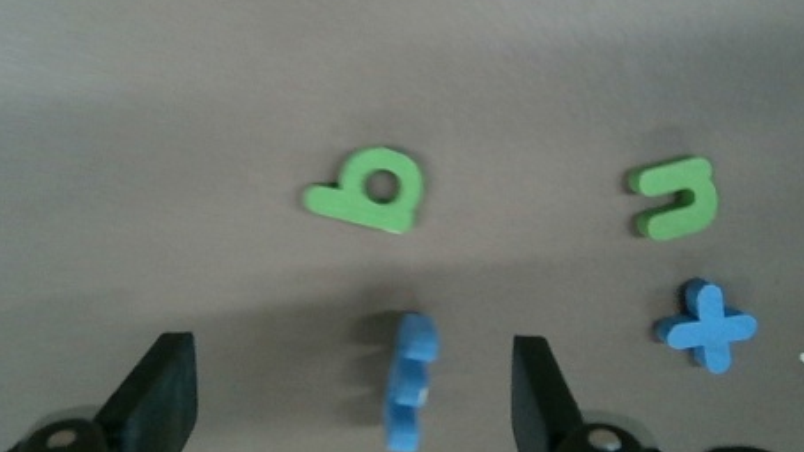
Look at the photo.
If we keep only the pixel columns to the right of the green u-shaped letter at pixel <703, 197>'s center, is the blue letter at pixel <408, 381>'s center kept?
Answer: No
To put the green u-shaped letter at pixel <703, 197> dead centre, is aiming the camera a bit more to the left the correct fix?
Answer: No
